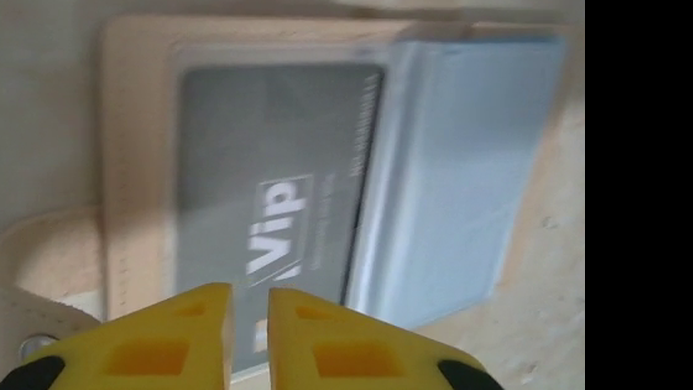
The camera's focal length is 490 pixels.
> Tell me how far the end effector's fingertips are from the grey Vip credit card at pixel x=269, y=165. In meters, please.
I'd put it at 0.035m.
